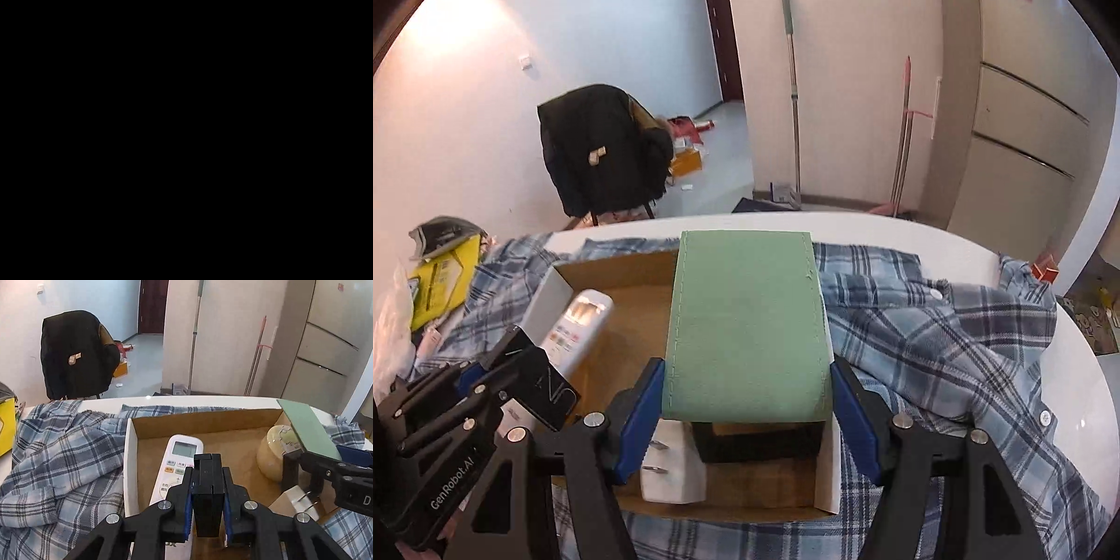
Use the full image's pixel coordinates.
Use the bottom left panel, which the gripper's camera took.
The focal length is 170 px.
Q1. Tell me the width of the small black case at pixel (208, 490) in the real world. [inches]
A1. 0.7 in or so.

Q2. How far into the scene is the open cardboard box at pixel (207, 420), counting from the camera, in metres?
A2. Somewhere near 0.236 m.

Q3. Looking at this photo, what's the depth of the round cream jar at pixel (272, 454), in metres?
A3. 0.191 m from the camera.

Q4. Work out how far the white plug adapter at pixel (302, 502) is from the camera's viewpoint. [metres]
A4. Roughly 0.137 m.

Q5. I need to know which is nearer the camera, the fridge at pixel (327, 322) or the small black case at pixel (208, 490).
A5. The small black case, by the look of it.

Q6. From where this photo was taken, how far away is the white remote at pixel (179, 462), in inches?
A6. 6.6 in from the camera.

